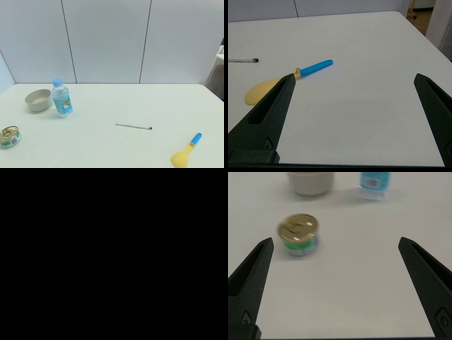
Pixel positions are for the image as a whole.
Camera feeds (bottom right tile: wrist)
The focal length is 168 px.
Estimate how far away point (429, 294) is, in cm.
8.6
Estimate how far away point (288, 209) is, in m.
0.37
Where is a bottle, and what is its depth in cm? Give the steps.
Pixel: (375, 179)
Opposite edges: (361, 175), (389, 178)
Size in the image = √((389 − 361)² + (178 − 175)²) = 28 px
True size ≈ 5.7 cm
Depth = focal length × true size / size in the image = 168 × 5.7 / 28 = 34.2 cm
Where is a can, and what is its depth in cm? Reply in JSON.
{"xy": [298, 233], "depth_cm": 27.0}
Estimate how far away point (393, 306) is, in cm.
21.8
